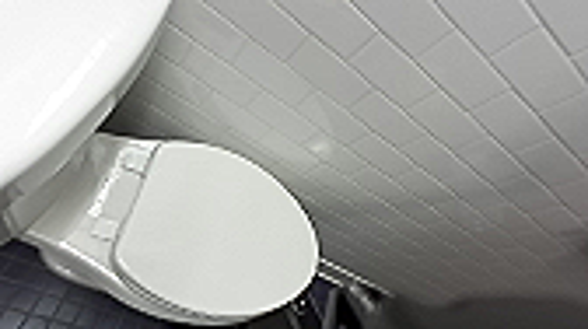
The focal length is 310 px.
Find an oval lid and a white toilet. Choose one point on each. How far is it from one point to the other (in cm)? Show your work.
Oval lid: at (218, 250), depth ≈ 65.2 cm
White toilet: at (155, 218), depth ≈ 60.9 cm
Difference across the image ≈ 13.4 cm
Depth difference = 65.2 - 60.9 = 4.3 cm
Total distance = √(difference across the image² + depth difference²) = √(13.4² + 4.3²) = 14.1 cm
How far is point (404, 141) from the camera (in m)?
0.66
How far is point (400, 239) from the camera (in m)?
1.01
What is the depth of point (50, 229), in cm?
52.7
